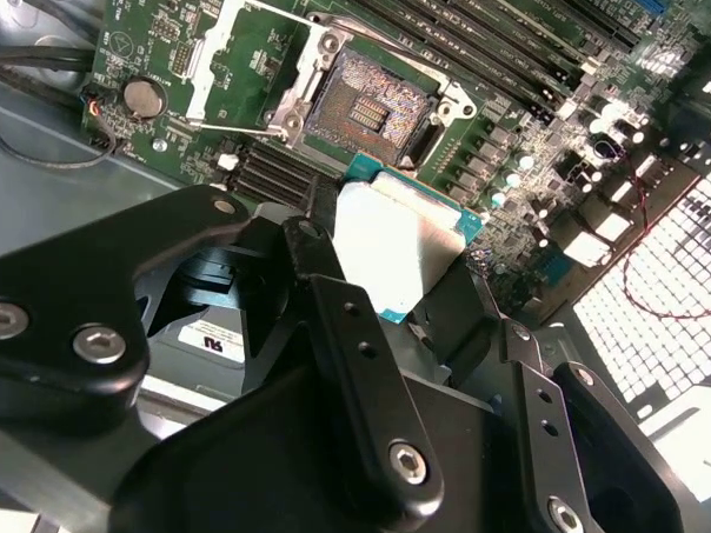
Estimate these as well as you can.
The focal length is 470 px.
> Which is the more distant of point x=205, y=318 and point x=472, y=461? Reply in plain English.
Between point x=205, y=318 and point x=472, y=461, the object deeper in the scene is point x=205, y=318.
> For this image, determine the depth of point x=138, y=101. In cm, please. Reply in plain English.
Point x=138, y=101 lies at roughly 25.3 centimeters from the camera.
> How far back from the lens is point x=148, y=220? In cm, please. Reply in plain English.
From the lens, point x=148, y=220 is about 8.9 centimeters away.
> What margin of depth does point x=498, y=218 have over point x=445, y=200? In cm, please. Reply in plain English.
Behind point x=445, y=200, at a greater camera distance, sits point x=498, y=218, by 15.7 centimeters.
